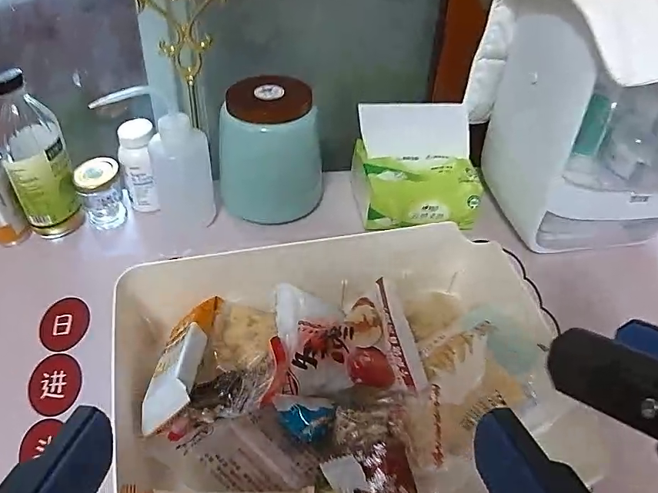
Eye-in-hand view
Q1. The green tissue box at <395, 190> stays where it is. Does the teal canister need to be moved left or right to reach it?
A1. right

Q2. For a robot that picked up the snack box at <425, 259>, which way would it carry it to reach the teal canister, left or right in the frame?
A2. left

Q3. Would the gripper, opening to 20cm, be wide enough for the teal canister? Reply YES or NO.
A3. YES

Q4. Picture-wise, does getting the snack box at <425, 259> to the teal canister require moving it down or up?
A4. up

